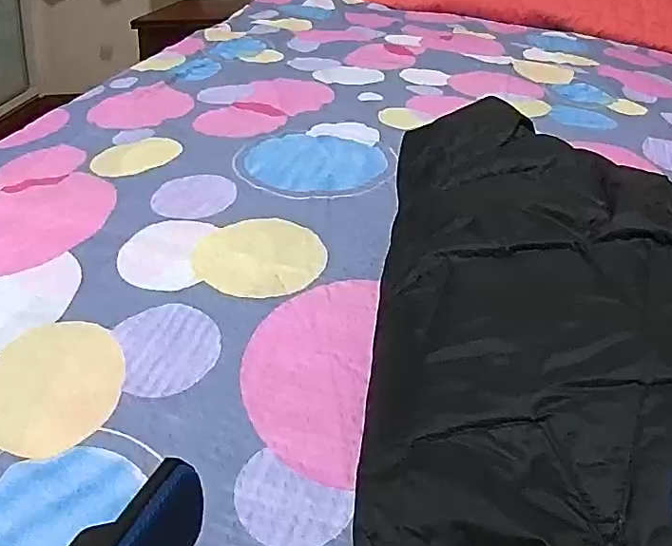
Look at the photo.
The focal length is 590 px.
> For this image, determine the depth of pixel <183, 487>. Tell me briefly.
Somewhere near 10.2 cm.
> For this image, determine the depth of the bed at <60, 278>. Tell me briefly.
Somewhere near 40.5 cm.
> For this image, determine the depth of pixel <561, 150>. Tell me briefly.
Somewhere near 34.1 cm.
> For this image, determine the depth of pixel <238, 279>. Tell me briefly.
Somewhere near 40.8 cm.
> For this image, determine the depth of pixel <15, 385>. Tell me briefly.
Somewhere near 32.1 cm.
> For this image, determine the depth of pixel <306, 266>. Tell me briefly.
Somewhere near 42.2 cm.
